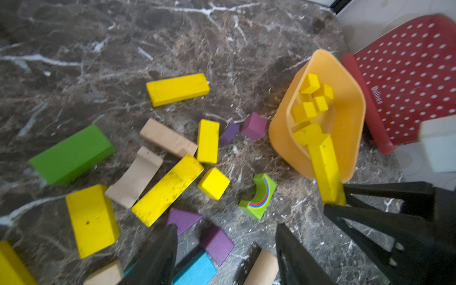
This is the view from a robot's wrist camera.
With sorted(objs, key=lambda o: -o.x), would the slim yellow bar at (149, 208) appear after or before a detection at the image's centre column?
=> After.
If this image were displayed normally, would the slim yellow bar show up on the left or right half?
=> Left.
